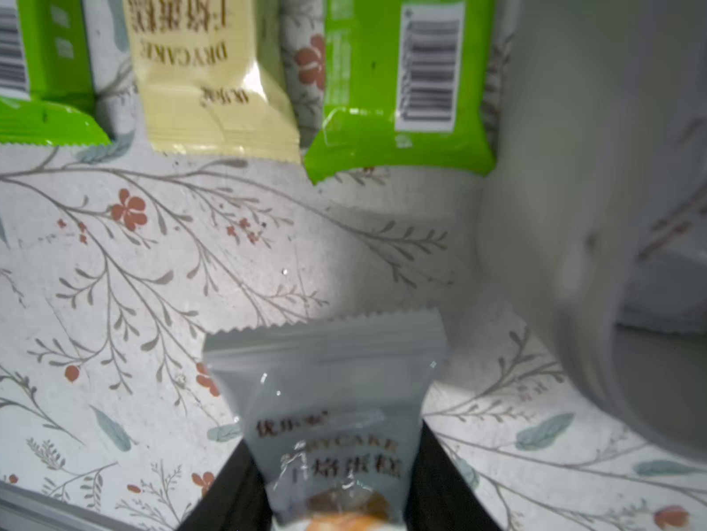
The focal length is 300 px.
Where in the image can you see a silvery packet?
(327,381)

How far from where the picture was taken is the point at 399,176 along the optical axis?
9.6cm

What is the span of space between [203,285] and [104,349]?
6.6 centimetres

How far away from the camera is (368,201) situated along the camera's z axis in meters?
0.10

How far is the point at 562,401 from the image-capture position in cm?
11.2

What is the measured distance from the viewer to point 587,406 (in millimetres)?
111

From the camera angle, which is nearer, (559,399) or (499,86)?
(499,86)

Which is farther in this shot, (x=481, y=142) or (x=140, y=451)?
(x=140, y=451)

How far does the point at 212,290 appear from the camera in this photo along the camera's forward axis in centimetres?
11.7

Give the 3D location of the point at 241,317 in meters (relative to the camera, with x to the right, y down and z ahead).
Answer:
(-0.046, 0.019, 0.119)

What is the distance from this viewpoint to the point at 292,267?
0.11 m

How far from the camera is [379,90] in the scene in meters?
0.07

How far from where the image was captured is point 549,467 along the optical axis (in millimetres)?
121

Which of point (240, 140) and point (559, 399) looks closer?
point (240, 140)

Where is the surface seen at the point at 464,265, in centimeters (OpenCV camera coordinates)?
(3.7, 0.0, 10.1)

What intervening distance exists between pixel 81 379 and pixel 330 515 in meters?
0.15

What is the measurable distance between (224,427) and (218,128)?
12.2 cm

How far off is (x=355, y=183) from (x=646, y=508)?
6.32 inches
